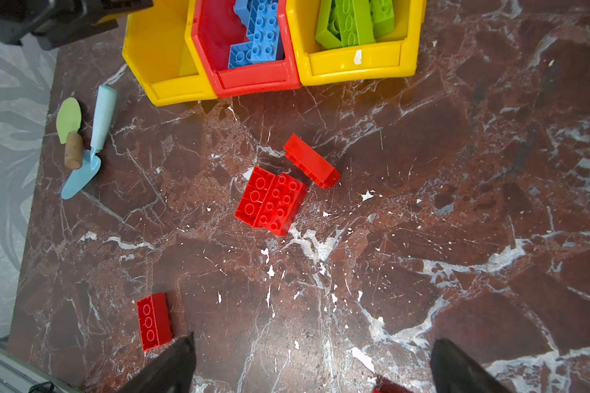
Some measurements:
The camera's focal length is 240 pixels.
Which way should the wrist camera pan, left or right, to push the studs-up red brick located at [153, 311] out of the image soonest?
Right.

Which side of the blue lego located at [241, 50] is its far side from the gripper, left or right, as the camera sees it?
Left.

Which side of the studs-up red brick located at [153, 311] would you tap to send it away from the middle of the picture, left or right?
Right.

